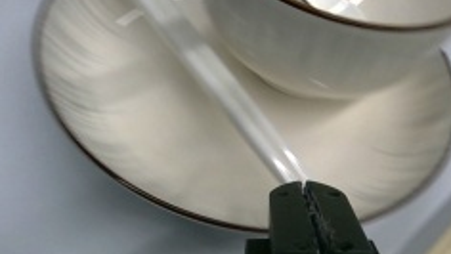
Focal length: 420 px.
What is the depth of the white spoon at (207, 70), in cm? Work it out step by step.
Actual span ≈ 1.4 cm
Opposite edges: (196, 79), (220, 60)
Span in pixels = √((220 − 196)² + (79 − 60)²) = 31 px
Depth = focal length × actual span ÷ span in pixels = 420 × 1.4 ÷ 31 = 19.0 cm
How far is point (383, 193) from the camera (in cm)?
16.4
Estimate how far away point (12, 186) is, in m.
0.160
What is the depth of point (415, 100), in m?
0.202
